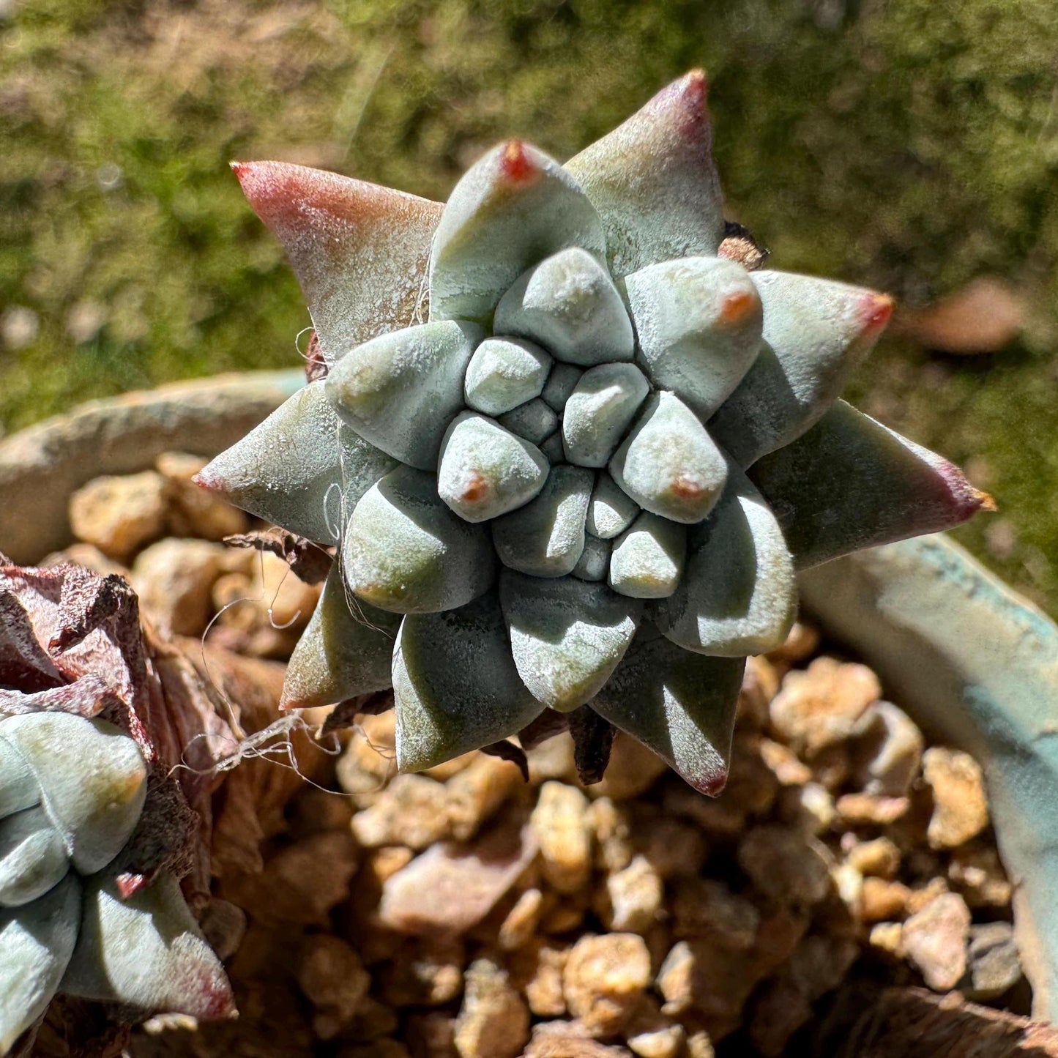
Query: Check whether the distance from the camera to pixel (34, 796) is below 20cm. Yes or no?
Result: Yes
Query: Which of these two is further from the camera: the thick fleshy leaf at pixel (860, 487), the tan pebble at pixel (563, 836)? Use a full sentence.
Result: Out of the thick fleshy leaf at pixel (860, 487) and the tan pebble at pixel (563, 836), the one further from the camera is the tan pebble.
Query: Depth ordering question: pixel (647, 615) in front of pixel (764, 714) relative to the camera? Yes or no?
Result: Yes
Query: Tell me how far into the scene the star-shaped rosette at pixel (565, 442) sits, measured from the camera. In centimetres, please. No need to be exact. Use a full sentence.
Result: The star-shaped rosette at pixel (565, 442) lies at roughly 9cm from the camera.
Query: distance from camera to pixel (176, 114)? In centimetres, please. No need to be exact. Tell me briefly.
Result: The z-distance from the camera to pixel (176, 114) is 18cm.
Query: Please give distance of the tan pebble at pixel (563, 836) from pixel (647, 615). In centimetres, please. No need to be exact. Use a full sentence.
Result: A string stretched from the tan pebble at pixel (563, 836) to pixel (647, 615) would measure 4cm.
